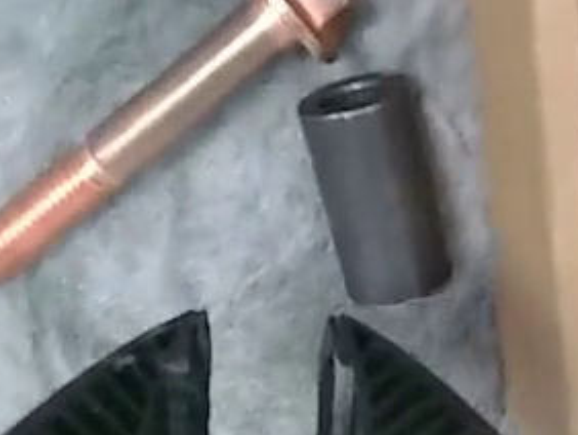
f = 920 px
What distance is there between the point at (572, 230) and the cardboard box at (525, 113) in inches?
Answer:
0.6 inches
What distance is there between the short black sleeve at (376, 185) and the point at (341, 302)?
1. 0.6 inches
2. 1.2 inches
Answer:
2
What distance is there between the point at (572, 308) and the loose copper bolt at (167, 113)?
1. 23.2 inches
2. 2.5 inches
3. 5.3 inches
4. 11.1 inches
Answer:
2
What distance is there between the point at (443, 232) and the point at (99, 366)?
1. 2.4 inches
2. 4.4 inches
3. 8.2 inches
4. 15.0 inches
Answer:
1
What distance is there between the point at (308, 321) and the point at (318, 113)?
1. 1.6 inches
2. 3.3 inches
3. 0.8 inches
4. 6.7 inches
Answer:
1
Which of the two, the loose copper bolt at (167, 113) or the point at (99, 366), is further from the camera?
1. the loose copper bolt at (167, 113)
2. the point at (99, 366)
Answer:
1
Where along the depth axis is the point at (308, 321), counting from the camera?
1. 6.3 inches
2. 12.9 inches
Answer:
1
